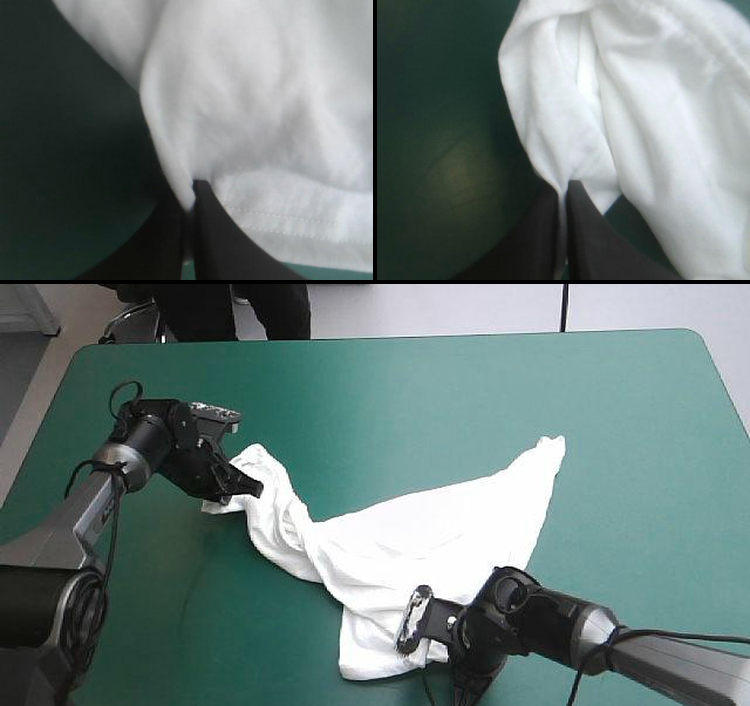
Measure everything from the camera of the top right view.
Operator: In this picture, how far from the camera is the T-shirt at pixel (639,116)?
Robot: About 138 millimeters from the camera.
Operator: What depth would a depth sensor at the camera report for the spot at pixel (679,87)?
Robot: 142 millimeters.
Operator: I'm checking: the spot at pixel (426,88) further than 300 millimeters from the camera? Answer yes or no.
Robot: no
